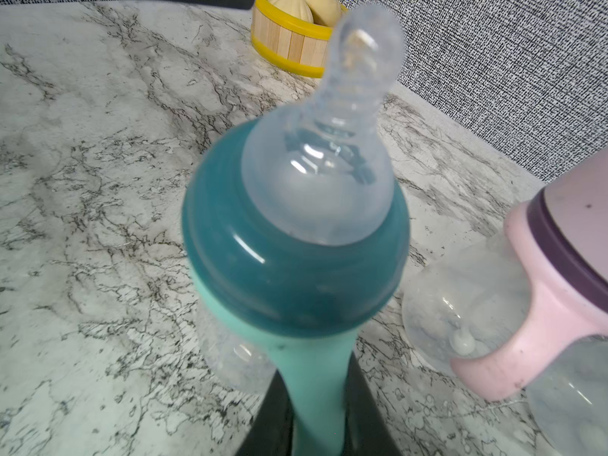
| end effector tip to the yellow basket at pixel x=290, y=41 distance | 411 mm |
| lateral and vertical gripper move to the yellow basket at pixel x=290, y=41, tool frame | left 44 mm; up 141 mm |
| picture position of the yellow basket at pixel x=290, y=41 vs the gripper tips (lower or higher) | higher |
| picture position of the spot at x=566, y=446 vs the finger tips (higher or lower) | lower |
